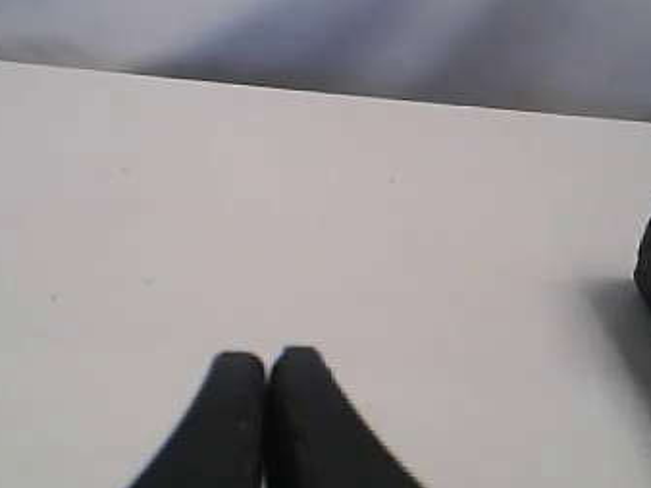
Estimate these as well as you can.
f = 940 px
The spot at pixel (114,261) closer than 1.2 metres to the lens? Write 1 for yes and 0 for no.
1
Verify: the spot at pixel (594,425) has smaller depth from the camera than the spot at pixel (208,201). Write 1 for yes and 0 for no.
1
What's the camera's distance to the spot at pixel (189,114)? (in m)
About 0.650 metres.
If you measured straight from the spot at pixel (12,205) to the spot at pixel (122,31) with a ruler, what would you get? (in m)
It comes to 0.352 metres.
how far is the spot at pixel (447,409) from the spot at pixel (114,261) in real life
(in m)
Roughly 0.186 metres.
